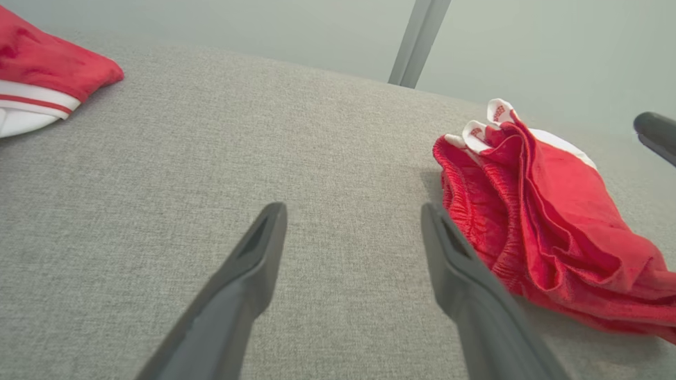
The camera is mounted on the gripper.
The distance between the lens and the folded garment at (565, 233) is 179 mm.
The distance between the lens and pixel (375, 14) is 682 mm.
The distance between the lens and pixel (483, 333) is 65 mm.
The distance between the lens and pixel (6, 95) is 207 mm.
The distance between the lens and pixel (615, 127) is 960 mm.
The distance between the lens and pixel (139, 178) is 210 mm.
